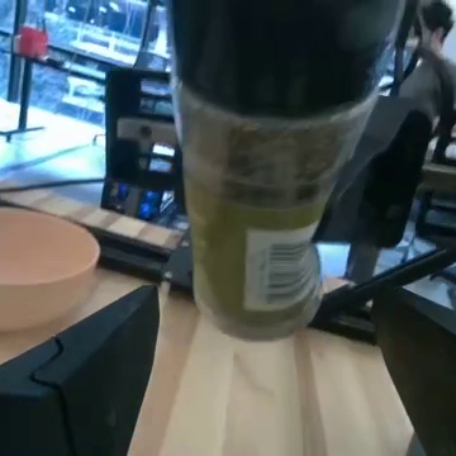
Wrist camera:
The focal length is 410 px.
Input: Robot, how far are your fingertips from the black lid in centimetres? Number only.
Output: 6.3
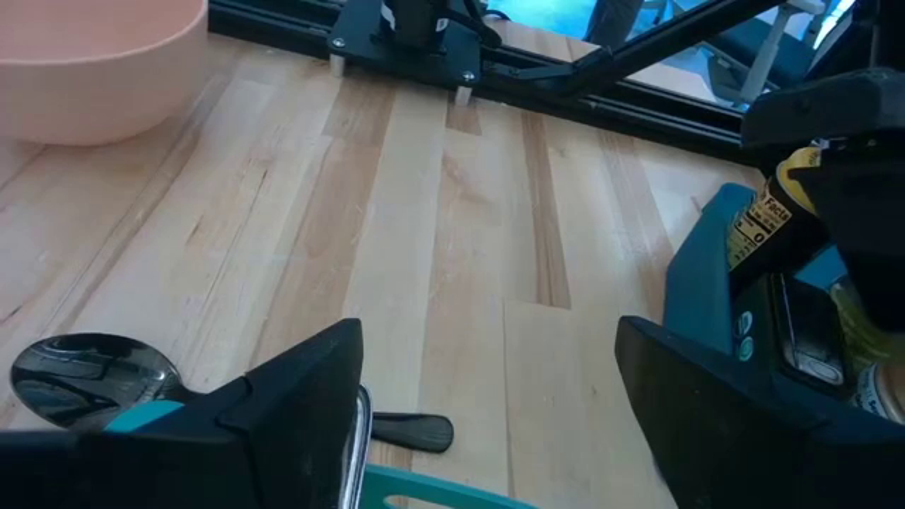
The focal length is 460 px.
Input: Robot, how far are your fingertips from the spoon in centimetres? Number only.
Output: 16.3
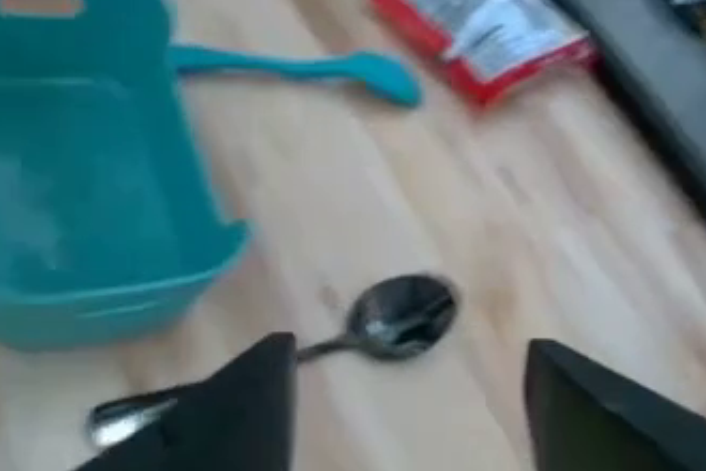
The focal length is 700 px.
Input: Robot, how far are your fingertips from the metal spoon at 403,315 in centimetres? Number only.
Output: 21.0
